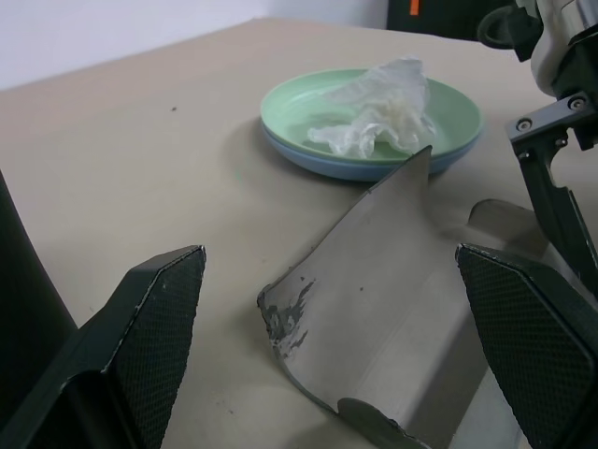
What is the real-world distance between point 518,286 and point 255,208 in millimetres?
215

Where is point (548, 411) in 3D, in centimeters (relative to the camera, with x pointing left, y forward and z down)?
(-4.5, 6.6, 3.3)

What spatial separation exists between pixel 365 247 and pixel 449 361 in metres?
0.07

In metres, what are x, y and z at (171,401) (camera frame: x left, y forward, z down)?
(0.027, 0.076, 0.036)

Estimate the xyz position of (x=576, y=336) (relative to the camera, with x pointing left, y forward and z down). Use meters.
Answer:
(-0.045, 0.060, 0.018)

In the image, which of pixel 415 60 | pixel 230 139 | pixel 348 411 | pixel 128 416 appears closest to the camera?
pixel 128 416

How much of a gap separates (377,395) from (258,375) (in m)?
0.05

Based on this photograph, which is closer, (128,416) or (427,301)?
(128,416)

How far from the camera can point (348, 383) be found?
0.16 metres

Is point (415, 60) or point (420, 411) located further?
point (415, 60)

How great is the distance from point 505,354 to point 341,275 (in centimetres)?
12.1

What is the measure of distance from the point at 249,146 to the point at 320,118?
0.239 feet

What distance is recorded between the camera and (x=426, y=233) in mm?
235

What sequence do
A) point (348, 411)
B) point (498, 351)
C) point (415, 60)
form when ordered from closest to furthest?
point (498, 351), point (348, 411), point (415, 60)

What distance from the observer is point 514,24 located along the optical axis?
188 millimetres

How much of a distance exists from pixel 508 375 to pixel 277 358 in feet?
0.37

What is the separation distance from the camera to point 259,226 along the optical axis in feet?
0.84

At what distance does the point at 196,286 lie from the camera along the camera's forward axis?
0.311ft

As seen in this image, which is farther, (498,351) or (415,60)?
(415,60)

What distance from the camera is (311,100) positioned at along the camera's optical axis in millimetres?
373

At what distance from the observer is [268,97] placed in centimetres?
34.2

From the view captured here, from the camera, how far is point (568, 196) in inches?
6.56

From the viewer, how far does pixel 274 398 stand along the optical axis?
0.524ft
